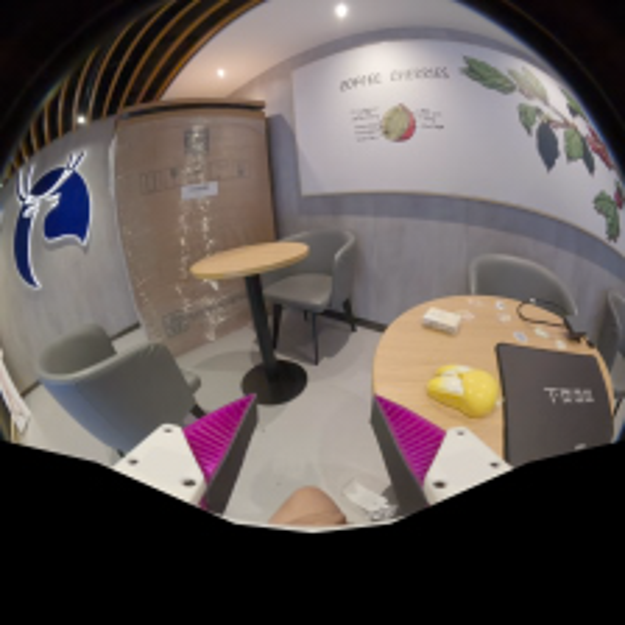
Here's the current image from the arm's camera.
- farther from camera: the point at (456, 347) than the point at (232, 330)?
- No.
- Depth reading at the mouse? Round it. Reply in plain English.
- The mouse has a depth from the camera of 0.22 metres.
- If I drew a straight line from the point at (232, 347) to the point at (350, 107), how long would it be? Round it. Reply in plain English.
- The vector from the point at (232, 347) to the point at (350, 107) has a length of 2.00 metres.
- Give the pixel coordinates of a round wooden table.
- (419, 347)
